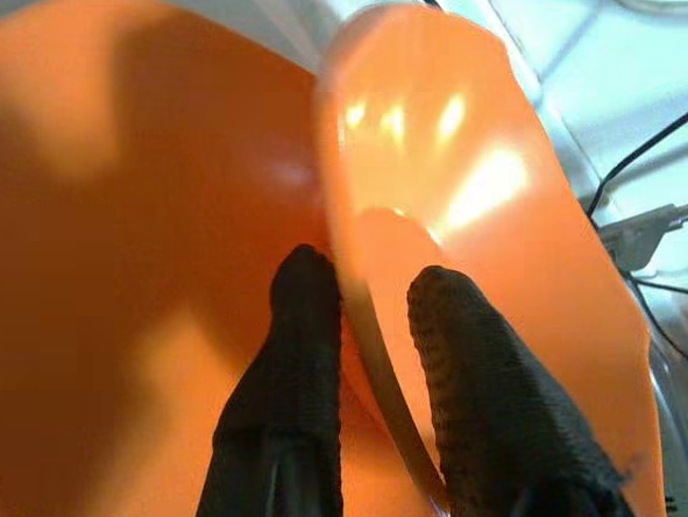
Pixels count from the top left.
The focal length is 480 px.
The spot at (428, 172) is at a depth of 19 cm.
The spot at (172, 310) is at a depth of 11 cm.
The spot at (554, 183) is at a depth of 20 cm.
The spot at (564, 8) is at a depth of 36 cm.
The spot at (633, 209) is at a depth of 50 cm.
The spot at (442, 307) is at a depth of 8 cm.
